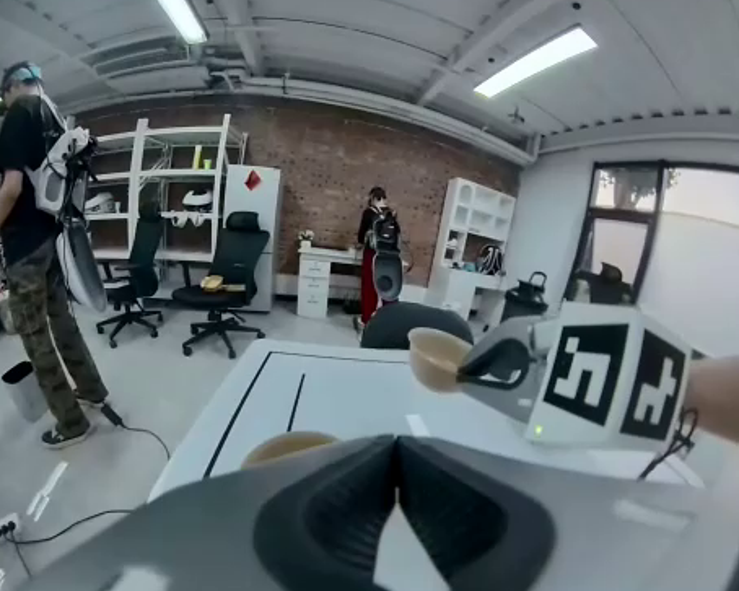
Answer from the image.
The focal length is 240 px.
Question: Which is nearer to the camera, would you say: the surface at x=391, y=323 or the surface at x=259, y=179?
Answer: The surface at x=391, y=323.

Question: Is the surface at x=210, y=302 set back farther from the camera than the surface at x=225, y=228? Return a boolean.
Answer: False

Question: Need depth of the surface at x=508, y=352 from the camera. Report lengths in m.
Answer: About 0.21 meters.

Question: For this image, determine the depth of the surface at x=549, y=152. Report lengths in m.
Answer: About 2.71 meters.

